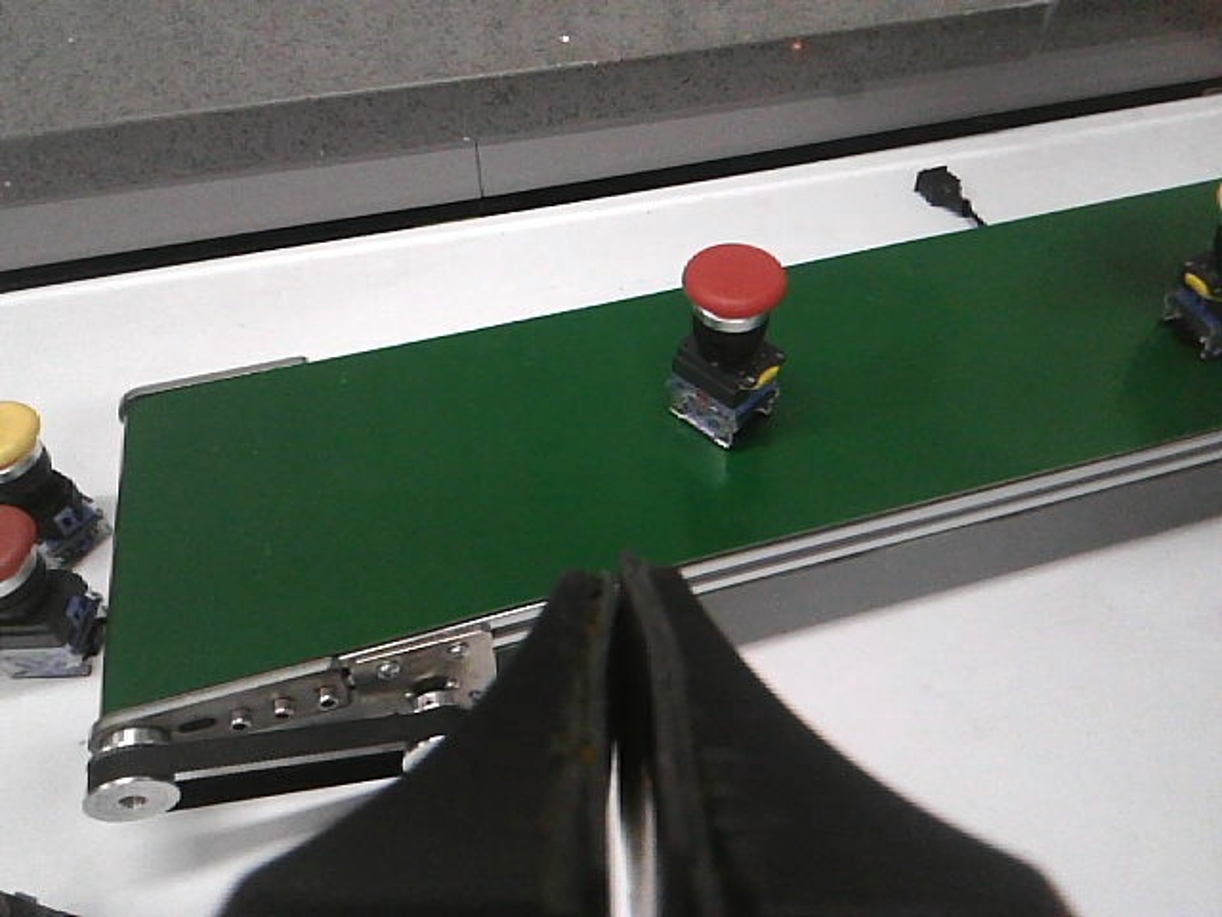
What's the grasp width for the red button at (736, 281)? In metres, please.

0.035 metres, roughly.

